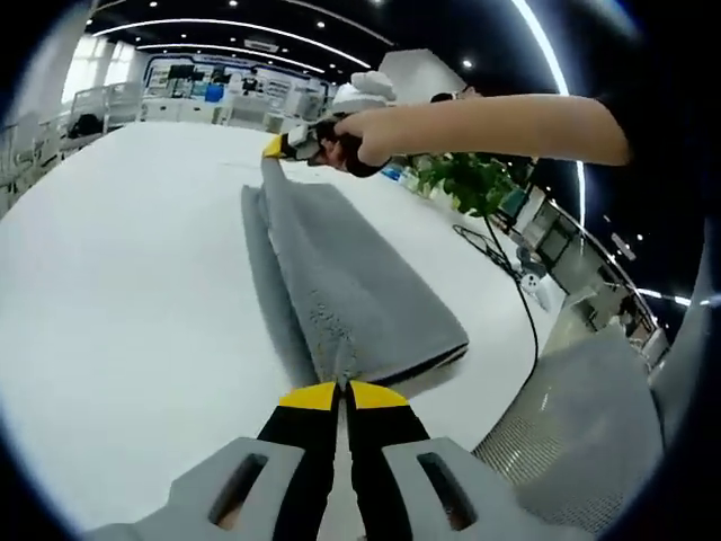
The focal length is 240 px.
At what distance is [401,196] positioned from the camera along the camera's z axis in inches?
29.81

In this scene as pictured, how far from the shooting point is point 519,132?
132mm

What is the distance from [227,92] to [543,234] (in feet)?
24.19

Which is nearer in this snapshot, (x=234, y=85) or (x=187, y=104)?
(x=187, y=104)

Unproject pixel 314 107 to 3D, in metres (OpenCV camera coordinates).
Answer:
(-0.561, -2.441, 2.859)

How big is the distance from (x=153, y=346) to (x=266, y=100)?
2906 mm

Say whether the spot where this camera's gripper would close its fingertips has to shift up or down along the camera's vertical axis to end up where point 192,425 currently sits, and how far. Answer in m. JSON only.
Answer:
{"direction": "down", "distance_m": 0.034}

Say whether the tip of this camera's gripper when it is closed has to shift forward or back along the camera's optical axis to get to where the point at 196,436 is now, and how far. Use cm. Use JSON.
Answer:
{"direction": "back", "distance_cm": 3.7}

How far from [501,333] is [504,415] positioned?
0.17 metres

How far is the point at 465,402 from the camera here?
0.18 metres

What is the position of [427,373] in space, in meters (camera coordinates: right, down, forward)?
(0.069, 0.092, 0.200)

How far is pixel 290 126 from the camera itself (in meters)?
2.28

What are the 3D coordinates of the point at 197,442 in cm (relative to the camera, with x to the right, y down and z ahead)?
(-8.5, 9.2, 8.5)

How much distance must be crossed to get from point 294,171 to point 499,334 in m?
0.54

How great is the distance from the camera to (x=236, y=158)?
46.0cm

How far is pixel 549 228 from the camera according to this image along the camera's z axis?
4.70m

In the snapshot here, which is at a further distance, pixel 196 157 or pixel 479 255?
pixel 479 255

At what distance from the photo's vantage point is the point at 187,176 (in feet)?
1.01

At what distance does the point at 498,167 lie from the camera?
69.3 cm

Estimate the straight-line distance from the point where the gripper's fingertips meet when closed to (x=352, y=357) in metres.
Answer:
0.006

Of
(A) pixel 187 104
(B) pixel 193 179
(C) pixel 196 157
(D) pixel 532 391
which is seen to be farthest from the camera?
(A) pixel 187 104

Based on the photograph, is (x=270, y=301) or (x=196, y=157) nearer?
(x=270, y=301)

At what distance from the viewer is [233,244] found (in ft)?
0.75

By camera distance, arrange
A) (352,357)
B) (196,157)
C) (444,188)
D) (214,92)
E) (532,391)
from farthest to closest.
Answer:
(214,92), (444,188), (196,157), (532,391), (352,357)

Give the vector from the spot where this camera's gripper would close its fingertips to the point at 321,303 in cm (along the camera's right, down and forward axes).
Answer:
(-1.8, -3.1, 2.8)

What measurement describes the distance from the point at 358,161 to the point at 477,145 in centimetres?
12.9

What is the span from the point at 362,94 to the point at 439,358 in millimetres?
300
